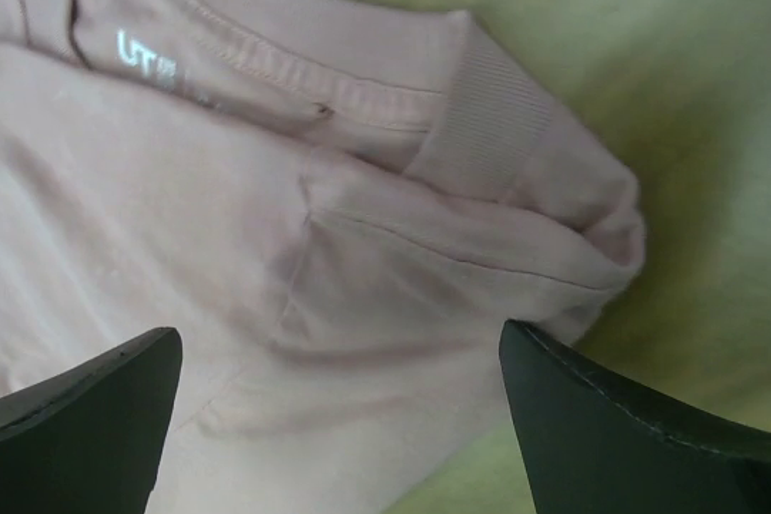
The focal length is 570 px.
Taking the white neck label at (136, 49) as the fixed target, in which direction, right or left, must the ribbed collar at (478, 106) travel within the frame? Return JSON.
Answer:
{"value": "left"}
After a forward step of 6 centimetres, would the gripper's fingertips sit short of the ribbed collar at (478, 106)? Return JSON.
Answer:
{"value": false}
